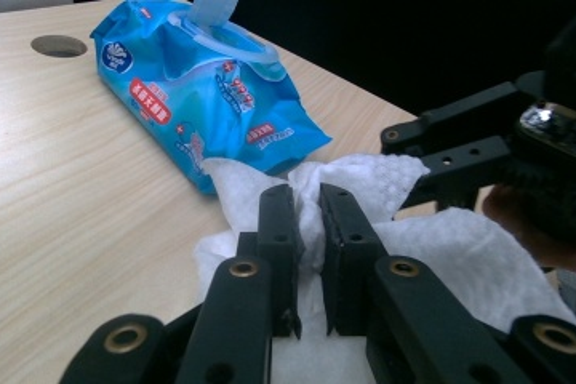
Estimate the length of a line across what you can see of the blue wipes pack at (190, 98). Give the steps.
Real span ≈ 11.8 cm
Edges: (149, 131), (262, 43)
Span in the image = √((262 − 149)² + (131 − 43)²) = 143 px
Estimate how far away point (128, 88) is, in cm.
28.5
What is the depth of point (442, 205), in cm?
15.2
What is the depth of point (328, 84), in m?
0.452
